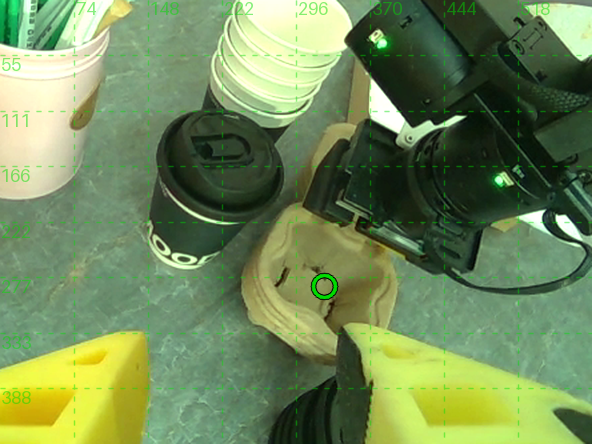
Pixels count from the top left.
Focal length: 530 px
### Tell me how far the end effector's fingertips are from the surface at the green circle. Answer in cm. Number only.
34.0

